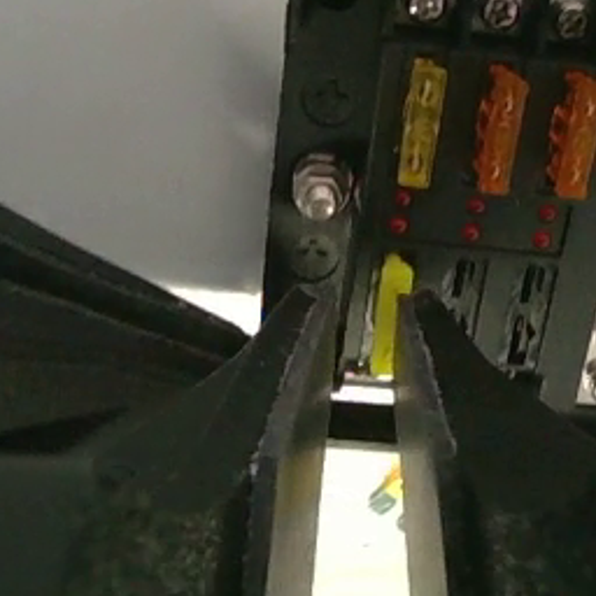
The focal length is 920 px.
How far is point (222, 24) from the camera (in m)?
0.166
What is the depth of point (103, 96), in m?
0.169
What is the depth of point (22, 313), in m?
0.114
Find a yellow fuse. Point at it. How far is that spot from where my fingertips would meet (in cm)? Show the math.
Where the fingertips would meet: pixel (344, 307), depth ≈ 14.9 cm
Yellow fuse: pixel (427, 80), depth ≈ 14.0 cm
Forward = object depth - fingertip depth = 14.0 - 14.9 = -0.9 cm
Right of the fingertips ≈ 1.3 cm
Down from the fingertips ≈ -3.6 cm
Total distance = √(forward² + right² + down²) = √((-0.9)² + 1.3² + (-3.6)²) = 3.9 cm
